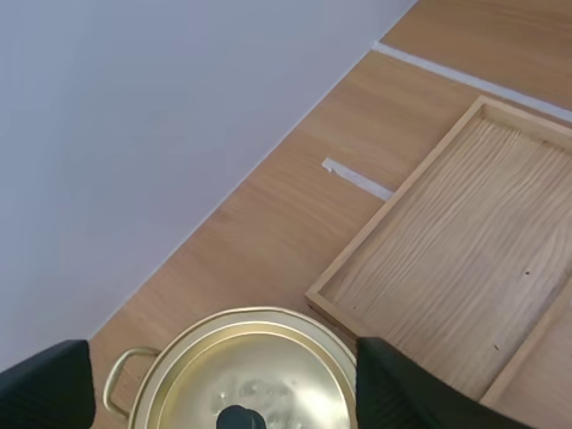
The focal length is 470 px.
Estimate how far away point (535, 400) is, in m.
0.329
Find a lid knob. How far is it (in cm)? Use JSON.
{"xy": [241, 428], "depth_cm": 27.1}
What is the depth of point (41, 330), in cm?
39.1
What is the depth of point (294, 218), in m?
0.449
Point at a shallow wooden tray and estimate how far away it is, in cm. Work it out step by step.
Position in the image: (461, 273)
Edges: (409, 178), (568, 300)
Span in the image = √((568 − 409)² + (300 − 178)²) = 200 px
Real span ≈ 15.6 cm
Depth = focal length × real span / span in the image = 470 × 15.6 / 200 = 36.7 cm
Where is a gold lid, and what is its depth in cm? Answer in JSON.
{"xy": [248, 366], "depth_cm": 31.7}
